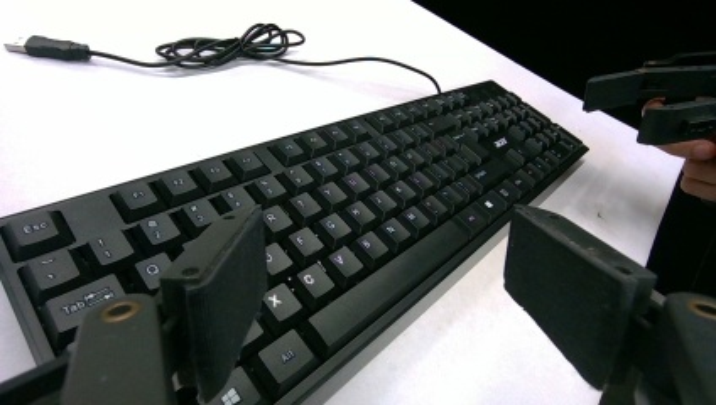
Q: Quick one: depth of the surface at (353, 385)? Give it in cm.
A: Looks like 15.6 cm.
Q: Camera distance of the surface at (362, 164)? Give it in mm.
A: Approximately 233 mm.
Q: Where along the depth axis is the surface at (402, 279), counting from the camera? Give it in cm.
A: Roughly 18.2 cm.
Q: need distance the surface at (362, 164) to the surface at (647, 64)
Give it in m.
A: My estimate is 0.244 m.
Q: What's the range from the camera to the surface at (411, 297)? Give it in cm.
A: The depth is 17.9 cm.
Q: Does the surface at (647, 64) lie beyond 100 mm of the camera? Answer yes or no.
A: yes
